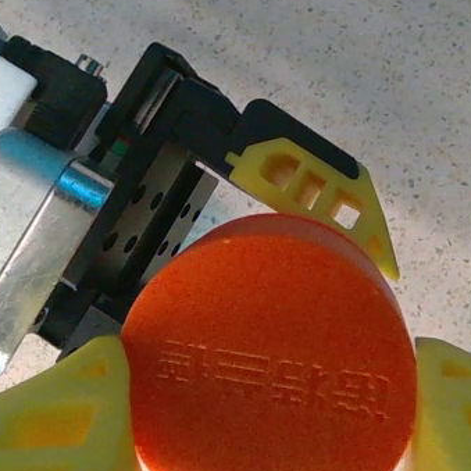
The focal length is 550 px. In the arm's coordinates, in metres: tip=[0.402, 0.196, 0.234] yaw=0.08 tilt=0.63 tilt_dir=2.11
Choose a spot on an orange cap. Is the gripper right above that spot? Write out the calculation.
Orange cap: pixel (266, 314)
Going straight down, the gripper lands at: (278, 375)
Offset right in the image ~ 0.002 m
Offset up in the image ~ 0.013 m
Image right, in the arm's axes = (cos(yaw), sin(yaw)) = (cos(0.08), sin(0.08)) = (0.997, 0.080)
Image up, in the arm's axes = (-sin(yaw), cos(yaw)) = (-0.080, 0.997)
Move = offset right * image right + offset up * image up = 0.002 * (0.997, 0.080) + 0.013 * (-0.080, 0.997) = (0.001, 0.013) m
Goal = tip + move = (0.402, 0.196) + (0.001, 0.013) = (0.403, 0.209) m
Distance to move = sqrt(0.001**2 + 0.013**2) = 0.013 m
Lined up (within 0.02 m)? 0.013 < 0.02, so yes
